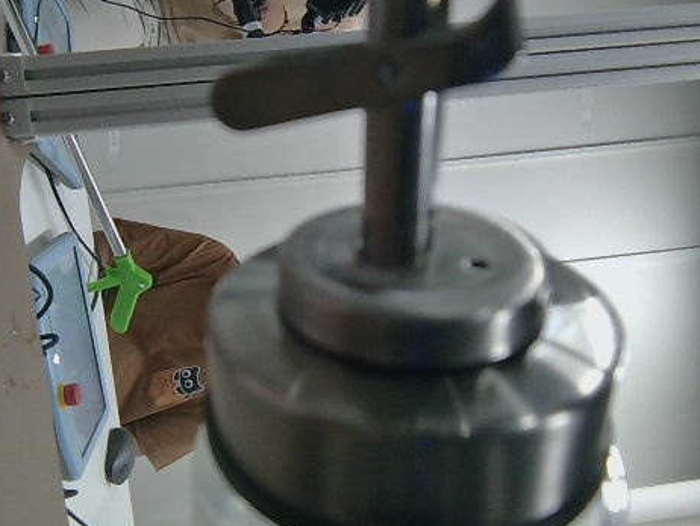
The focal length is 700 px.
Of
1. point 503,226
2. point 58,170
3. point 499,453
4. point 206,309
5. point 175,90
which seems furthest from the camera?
point 206,309

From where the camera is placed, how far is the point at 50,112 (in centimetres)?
54.5

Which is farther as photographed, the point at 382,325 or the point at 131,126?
the point at 131,126

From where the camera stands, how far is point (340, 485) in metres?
0.17

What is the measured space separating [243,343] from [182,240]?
56.90 inches

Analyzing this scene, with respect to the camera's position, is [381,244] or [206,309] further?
[206,309]

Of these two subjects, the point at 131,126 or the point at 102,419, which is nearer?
the point at 131,126

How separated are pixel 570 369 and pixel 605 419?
0.02 m

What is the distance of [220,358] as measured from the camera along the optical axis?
19.1 cm

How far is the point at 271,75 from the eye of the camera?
19.0 centimetres

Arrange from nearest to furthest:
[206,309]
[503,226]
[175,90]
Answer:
[503,226] → [175,90] → [206,309]

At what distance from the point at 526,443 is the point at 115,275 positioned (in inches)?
39.61

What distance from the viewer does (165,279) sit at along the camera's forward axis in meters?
1.56

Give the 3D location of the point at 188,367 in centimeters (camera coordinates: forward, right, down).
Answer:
(156.1, -36.3, 23.5)

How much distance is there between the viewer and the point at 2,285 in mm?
521

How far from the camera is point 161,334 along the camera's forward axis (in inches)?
60.89

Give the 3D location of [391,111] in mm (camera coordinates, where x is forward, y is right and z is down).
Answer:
(175, 10, -38)

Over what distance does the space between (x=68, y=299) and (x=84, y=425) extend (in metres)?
0.17

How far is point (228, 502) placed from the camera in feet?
0.66

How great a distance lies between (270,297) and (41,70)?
43.2 centimetres

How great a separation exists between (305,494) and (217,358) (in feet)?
0.14

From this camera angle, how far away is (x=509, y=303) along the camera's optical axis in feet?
0.58

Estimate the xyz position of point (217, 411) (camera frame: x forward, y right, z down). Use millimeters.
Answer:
(194, -37, 41)
